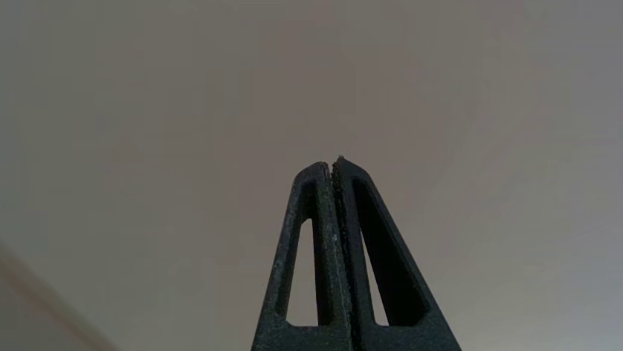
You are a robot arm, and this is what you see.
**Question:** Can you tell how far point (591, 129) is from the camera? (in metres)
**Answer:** 0.350 metres

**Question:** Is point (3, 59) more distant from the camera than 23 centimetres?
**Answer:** yes

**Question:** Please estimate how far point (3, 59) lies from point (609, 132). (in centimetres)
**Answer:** 42.9 centimetres

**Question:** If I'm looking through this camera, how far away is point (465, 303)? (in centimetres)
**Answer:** 51.8 centimetres

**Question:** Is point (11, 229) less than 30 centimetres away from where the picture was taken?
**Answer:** no

